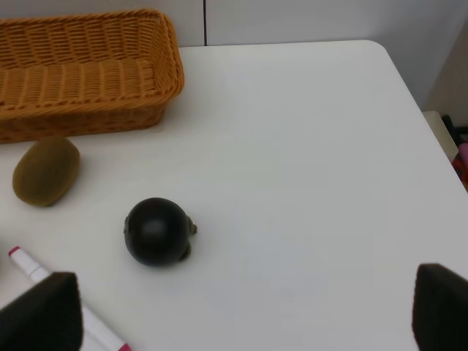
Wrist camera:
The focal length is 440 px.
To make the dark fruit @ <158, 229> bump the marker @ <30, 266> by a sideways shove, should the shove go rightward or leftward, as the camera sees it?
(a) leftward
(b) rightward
(a) leftward
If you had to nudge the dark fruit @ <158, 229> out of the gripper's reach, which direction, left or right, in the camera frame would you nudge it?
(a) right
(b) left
(b) left
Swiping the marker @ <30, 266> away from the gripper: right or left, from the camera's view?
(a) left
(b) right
(a) left
